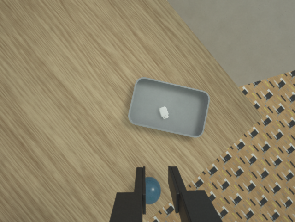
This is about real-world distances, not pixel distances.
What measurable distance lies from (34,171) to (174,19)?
0.595m

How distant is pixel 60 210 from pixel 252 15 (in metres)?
0.928

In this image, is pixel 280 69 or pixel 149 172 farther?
pixel 280 69

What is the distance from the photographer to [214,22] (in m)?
0.649

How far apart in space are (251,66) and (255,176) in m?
0.922

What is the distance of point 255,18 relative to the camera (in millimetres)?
501

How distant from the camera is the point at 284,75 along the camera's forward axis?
3.553ft

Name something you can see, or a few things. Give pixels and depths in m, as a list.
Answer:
- plug (163, 112): 0.365 m
- ball (152, 190): 0.308 m
- tray (177, 105): 0.376 m

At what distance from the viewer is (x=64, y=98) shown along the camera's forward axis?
1.193 ft

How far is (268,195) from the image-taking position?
1.037 m

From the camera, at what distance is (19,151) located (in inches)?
13.87

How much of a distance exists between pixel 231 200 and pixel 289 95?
3.268 feet

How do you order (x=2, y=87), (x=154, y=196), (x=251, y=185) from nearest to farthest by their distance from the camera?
(x=154, y=196) → (x=2, y=87) → (x=251, y=185)

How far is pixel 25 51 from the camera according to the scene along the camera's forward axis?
363 mm

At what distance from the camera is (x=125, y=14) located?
38.1cm

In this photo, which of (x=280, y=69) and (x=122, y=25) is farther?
(x=280, y=69)

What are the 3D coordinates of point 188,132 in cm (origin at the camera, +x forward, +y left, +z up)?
(37.4, -12.1, -6.4)

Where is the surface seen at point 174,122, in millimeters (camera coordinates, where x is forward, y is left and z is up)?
(373, -79, -33)
